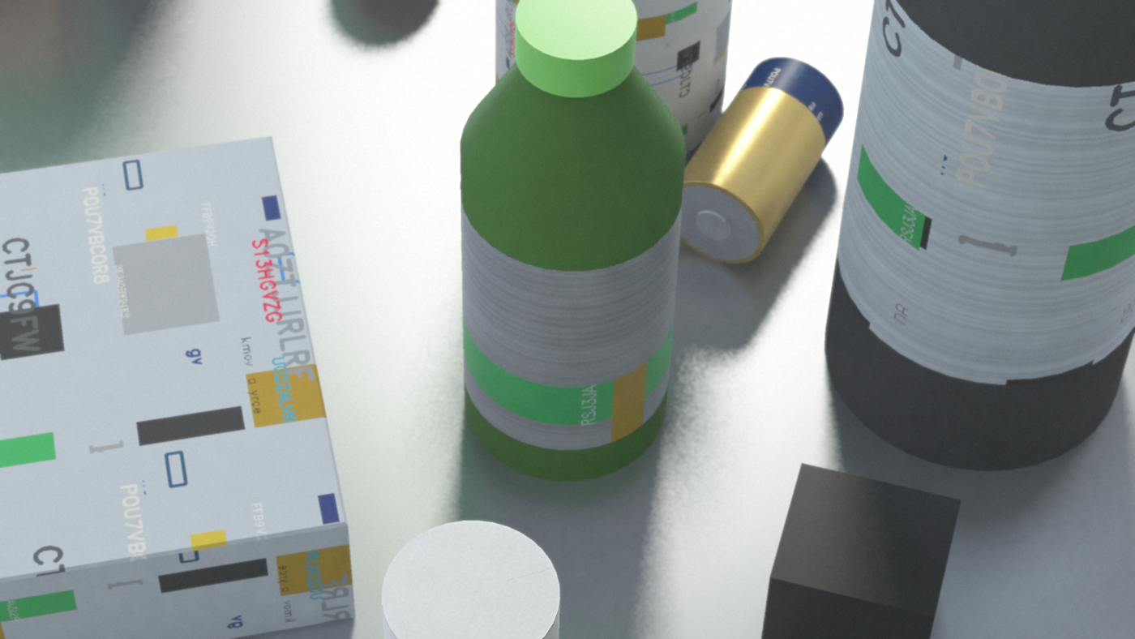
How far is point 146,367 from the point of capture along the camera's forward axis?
70.2 cm

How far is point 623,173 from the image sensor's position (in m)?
0.65

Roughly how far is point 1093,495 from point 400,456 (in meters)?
0.20

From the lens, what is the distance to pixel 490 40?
2.790 ft

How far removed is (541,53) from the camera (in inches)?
24.79

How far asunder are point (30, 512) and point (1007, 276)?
0.26 m

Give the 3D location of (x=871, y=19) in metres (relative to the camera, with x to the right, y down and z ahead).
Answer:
(0.079, -0.077, 0.668)

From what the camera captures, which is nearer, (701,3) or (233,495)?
(233,495)

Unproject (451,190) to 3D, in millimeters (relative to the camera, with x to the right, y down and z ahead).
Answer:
(-36, -40, 807)

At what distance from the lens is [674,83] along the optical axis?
78.4 cm

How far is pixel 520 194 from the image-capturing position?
25.73 inches

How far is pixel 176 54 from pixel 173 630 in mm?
229

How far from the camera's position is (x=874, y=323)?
2.357 ft

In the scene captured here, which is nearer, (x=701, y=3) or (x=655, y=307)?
(x=655, y=307)

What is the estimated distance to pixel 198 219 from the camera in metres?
0.74

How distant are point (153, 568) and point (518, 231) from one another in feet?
0.42

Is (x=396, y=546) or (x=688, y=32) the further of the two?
(x=688, y=32)
